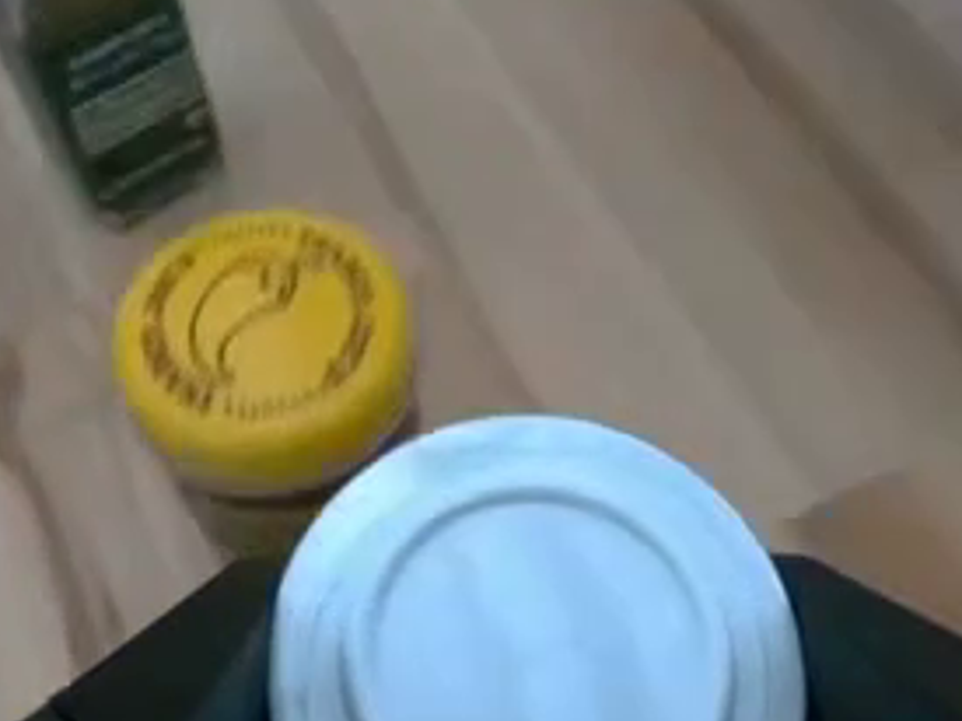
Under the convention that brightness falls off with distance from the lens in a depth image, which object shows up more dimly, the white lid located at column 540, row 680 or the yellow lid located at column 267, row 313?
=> the yellow lid
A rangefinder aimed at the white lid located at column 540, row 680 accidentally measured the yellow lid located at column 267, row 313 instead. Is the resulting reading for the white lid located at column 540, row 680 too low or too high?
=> too high
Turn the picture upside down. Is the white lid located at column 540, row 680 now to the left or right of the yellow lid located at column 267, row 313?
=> left
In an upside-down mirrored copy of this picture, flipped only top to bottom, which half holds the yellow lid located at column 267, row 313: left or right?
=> left
